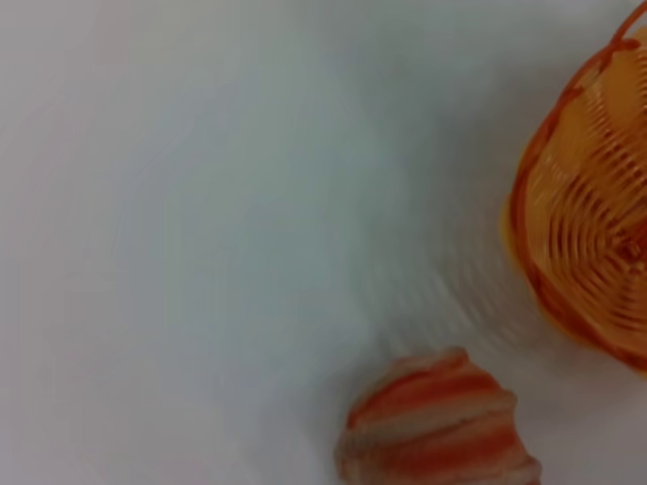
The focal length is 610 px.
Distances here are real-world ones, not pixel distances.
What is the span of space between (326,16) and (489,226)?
12.1cm

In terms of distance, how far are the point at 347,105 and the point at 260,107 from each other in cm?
3.9

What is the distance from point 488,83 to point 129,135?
16.5cm

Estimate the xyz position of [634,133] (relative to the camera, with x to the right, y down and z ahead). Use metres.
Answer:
(0.141, -0.050, 0.276)

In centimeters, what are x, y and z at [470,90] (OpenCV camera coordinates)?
(6.9, -7.0, 27.9)

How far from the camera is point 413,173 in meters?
0.276

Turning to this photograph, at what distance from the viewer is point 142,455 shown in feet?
0.863

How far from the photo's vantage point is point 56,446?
26.3 cm

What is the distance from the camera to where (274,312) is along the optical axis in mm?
273

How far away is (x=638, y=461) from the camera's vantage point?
26.9 centimetres

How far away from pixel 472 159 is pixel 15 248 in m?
0.206

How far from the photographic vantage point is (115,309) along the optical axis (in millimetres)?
272

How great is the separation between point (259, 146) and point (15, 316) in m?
0.129

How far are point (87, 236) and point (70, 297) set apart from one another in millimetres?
27

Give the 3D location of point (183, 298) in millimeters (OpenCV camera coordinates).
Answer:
(-59, 24, 274)

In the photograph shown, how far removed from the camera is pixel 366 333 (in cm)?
27.4

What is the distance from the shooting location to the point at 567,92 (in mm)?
281

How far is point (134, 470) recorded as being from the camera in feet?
0.863
